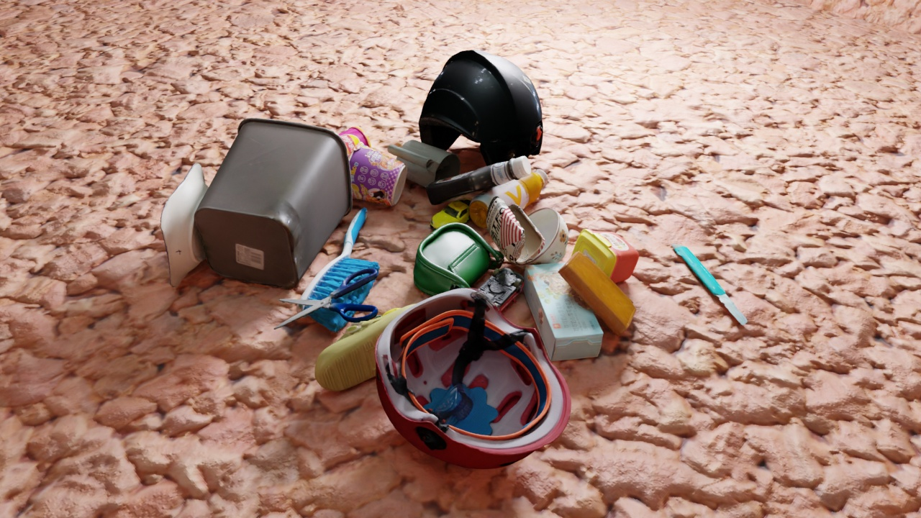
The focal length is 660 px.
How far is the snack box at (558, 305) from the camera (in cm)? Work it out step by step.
Edges: (541, 264), (581, 359)
Actual size ≈ 15.8 cm
Size in the image = √((581 - 541)² + (359 - 264)²) = 103 px
Depth = focal length × actual size / size in the image = 660 × 15.8 / 103 = 101.2 cm
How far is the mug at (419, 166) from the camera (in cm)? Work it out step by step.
Edges: (387, 148), (459, 173)
Actual size ≈ 14.8 cm
Size in the image = √((459 - 387)² + (173 - 148)²) = 76 px
Depth = focal length × actual size / size in the image = 660 × 14.8 / 76 = 128.5 cm
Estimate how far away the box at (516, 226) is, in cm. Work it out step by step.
Edges: (490, 202), (534, 259)
Actual size ≈ 12.0 cm
Size in the image = √((534 - 490)² + (259 - 202)²) = 72 px
Depth = focal length × actual size / size in the image = 660 × 12.0 / 72 = 110.0 cm
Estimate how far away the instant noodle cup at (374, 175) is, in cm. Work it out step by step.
Edges: (377, 150), (377, 203)
Actual size ≈ 10.1 cm
Size in the image = 203 - 150 = 53 px
Depth = focal length × actual size / size in the image = 660 × 10.1 / 53 = 125.8 cm
